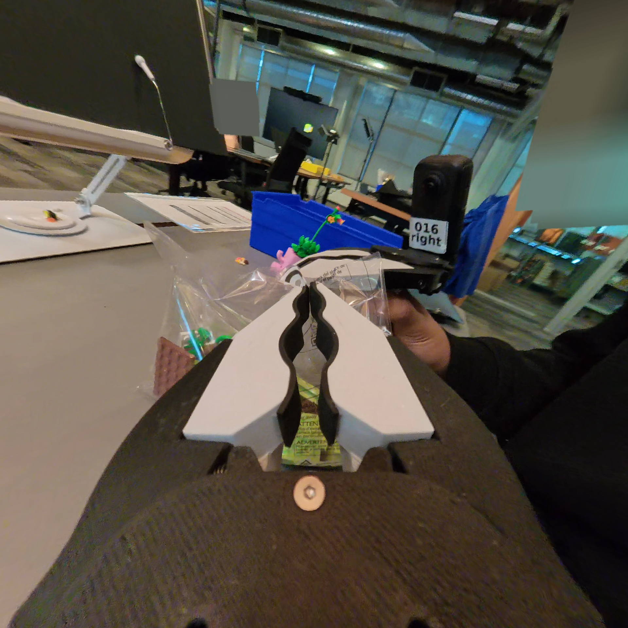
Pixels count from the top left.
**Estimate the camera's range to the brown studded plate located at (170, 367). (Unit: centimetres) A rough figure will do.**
Roughly 17 centimetres.

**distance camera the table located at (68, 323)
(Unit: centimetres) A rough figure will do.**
23 centimetres, roughly.

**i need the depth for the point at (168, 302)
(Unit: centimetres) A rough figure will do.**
I'd say 30 centimetres.

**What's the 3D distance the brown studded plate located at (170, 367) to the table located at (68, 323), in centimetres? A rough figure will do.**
Roughly 14 centimetres.

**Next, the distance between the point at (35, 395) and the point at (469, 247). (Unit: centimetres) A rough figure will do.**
About 221 centimetres apart.

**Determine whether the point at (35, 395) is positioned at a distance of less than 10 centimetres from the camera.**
No

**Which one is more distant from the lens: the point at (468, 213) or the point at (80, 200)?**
That would be the point at (468, 213).

